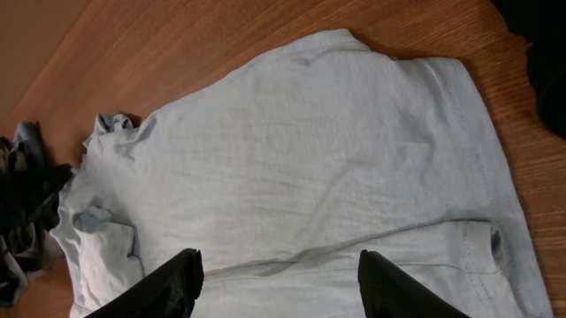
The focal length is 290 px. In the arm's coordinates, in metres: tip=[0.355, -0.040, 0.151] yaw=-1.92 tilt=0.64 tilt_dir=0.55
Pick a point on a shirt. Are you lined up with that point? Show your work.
Shirt: pixel (309, 159)
Where the gripper would land if lowered straight down: (379, 193)
Gap right in the image ≈ -0.064 m
Gap up in the image ≈ 0.026 m
Image right, in the arm's axes = (cos(yaw), sin(yaw)) = (cos(-1.92), sin(-1.92)) = (-0.342, -0.940)
Image up, in the arm's axes = (-sin(yaw), cos(yaw)) = (0.940, -0.342)
Move = gap right · image right + gap up · image up = -0.064 · (-0.342, -0.940) + 0.026 · (0.940, -0.342) = (0.046, 0.051) m
New position = tip + move = (0.355, -0.040) + (0.046, 0.051) = (0.401, 0.011) m
Length of the move = √(0.046² + 0.051²) = 0.069 m
Lined up (within 0.02 m)? 0.069 ≥ 0.02, so no
